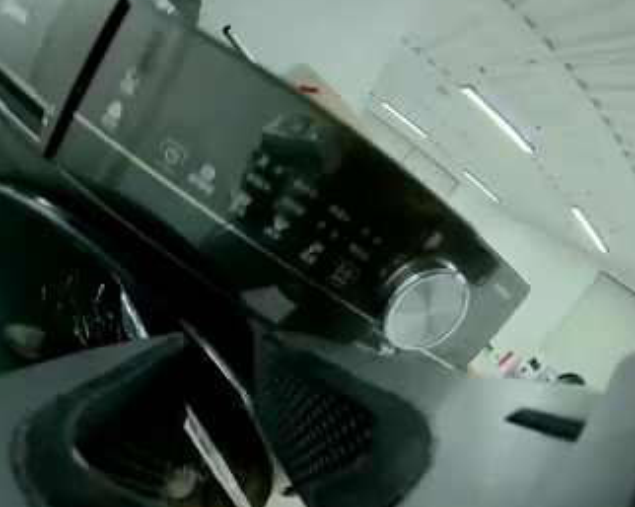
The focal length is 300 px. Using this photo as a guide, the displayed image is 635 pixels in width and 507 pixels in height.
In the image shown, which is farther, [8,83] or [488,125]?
[488,125]

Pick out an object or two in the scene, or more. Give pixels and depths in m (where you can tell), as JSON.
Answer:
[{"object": "silver knob", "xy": [426, 300], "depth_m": 0.209}, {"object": "round dark door", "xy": [22, 271]}]

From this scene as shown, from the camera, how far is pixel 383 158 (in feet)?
0.61

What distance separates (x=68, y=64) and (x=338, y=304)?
0.26 meters

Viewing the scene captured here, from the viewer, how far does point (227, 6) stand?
1151mm

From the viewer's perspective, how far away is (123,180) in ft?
0.54

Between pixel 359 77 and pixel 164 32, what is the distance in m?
1.61

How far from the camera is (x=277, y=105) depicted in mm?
162

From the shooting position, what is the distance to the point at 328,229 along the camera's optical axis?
19.5cm

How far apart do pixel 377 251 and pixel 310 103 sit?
105 mm

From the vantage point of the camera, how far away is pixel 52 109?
0.14m

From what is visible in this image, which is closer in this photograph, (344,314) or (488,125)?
(344,314)

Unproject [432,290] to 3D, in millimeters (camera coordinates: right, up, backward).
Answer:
(76, -26, -208)

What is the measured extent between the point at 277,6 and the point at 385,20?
0.59 metres

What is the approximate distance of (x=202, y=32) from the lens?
13.9cm

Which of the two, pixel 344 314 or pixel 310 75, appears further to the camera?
pixel 310 75

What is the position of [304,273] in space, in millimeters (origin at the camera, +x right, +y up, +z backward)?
(-8, -13, -205)

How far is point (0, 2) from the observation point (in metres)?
0.09
